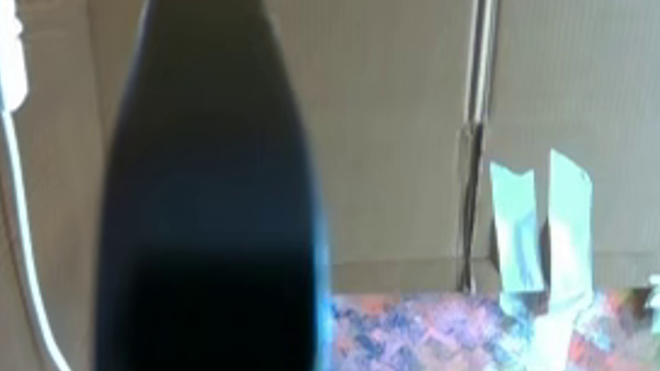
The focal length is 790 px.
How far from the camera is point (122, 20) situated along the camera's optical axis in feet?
2.899

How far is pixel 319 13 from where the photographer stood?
90.9cm

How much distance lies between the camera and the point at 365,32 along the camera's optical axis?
92.4 centimetres

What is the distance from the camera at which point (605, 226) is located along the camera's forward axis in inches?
41.60

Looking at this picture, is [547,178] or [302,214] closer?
[302,214]

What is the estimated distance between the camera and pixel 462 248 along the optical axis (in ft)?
3.405

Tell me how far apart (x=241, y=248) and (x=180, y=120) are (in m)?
0.013

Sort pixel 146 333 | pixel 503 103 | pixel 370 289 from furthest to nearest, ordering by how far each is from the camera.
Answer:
1. pixel 370 289
2. pixel 503 103
3. pixel 146 333

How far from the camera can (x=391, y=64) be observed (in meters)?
0.940

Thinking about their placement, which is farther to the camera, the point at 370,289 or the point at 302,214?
the point at 370,289

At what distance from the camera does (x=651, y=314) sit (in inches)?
43.90

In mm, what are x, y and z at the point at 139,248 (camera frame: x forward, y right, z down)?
(48, -12, 4)

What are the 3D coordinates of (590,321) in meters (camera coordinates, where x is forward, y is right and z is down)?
(1.107, 0.344, 0.185)

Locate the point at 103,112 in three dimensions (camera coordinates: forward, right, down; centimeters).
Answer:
(91.0, -26.7, -8.6)

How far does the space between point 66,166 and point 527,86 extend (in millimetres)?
542

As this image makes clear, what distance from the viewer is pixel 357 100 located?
37.36 inches

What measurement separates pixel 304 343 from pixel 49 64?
69.9 centimetres

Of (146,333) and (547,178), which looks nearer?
(146,333)

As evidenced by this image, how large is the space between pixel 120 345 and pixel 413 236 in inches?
38.64

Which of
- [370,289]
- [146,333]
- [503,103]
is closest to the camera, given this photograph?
[146,333]

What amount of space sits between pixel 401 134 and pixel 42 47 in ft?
1.486

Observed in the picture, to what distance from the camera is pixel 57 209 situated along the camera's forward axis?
2.265 ft

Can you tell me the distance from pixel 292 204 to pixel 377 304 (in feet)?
3.337
